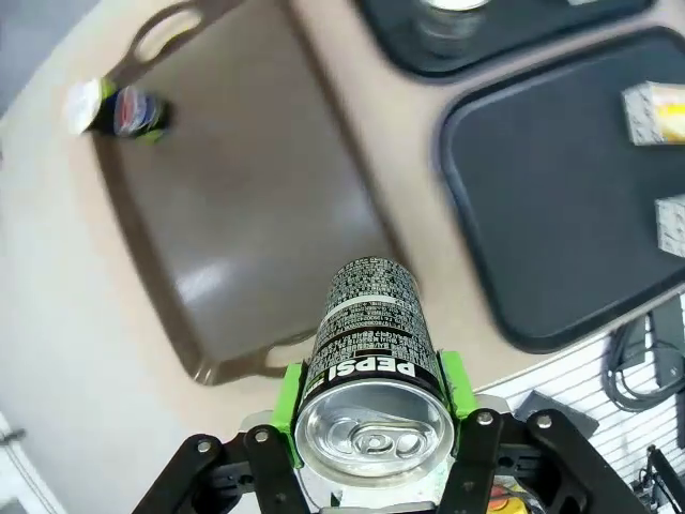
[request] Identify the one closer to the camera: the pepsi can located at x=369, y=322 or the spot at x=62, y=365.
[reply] The pepsi can located at x=369, y=322 is closest.
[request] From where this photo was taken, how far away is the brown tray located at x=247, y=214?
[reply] The depth is 0.380 m.
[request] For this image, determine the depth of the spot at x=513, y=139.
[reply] It's roughly 0.318 m from the lens.
